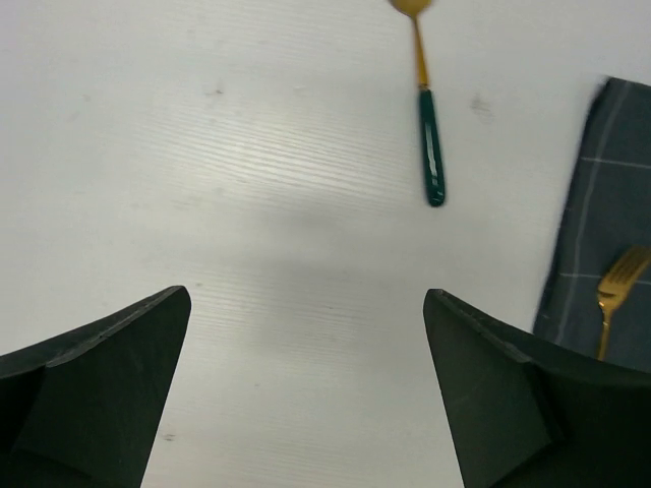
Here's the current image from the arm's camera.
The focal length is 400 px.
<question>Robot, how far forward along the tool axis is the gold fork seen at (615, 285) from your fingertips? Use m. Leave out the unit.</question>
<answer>0.093</answer>
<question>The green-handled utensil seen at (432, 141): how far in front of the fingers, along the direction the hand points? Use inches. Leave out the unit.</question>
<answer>6.4</answer>
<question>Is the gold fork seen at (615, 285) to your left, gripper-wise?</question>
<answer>No.</answer>
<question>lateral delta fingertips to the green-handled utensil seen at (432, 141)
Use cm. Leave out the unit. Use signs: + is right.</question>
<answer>8.5</answer>
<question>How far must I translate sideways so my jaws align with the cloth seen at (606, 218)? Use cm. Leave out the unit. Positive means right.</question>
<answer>22.3</answer>
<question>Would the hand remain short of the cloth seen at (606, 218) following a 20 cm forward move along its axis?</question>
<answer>No.</answer>
